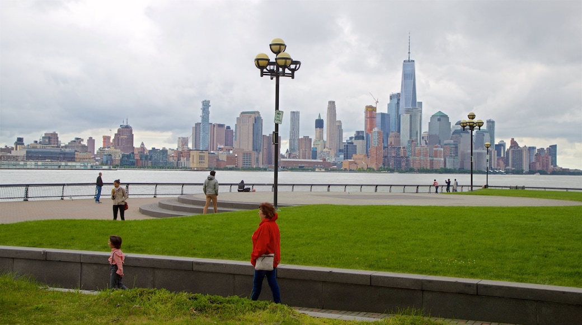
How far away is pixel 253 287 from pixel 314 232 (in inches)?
148

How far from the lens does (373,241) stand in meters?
10.2

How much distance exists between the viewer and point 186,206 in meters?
20.2

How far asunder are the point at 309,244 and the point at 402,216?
357 cm

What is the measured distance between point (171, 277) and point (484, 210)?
31.0ft

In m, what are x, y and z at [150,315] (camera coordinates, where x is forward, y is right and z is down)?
(6.48, -1.79, 1.95)

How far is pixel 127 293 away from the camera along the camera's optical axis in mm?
7129

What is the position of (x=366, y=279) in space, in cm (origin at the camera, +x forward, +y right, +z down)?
(754, 112, 174)

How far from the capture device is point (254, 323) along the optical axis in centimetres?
619

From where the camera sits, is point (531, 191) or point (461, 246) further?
point (531, 191)

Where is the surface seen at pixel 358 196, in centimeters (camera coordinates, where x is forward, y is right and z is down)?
(2669, 356, 177)

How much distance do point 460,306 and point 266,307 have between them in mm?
2690

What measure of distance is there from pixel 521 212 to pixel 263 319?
33.3 feet

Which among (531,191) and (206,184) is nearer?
(206,184)

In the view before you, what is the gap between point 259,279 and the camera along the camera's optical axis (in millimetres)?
7258

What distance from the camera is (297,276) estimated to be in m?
7.98

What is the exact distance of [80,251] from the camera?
962cm

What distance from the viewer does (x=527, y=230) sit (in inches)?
422

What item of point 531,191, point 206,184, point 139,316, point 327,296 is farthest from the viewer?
point 531,191

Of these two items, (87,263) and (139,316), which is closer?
(139,316)

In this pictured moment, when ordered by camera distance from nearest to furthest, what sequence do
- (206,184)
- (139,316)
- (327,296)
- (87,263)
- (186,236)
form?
(139,316) < (327,296) < (87,263) < (186,236) < (206,184)

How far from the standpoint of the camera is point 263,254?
7.16m

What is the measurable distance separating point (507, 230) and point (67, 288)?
8733 millimetres
